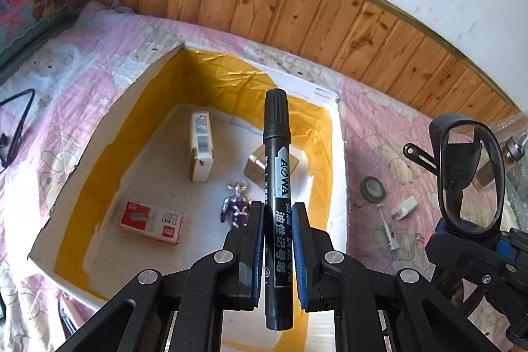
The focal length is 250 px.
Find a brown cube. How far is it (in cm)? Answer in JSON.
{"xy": [257, 162], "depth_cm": 30.1}
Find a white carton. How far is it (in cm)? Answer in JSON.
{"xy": [201, 140], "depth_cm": 28.2}
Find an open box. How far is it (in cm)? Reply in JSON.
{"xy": [339, 160], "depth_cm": 24.6}
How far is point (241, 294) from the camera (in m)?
0.066
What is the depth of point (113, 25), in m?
0.450
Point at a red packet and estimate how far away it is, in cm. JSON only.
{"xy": [151, 220], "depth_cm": 23.8}
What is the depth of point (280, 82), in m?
0.316
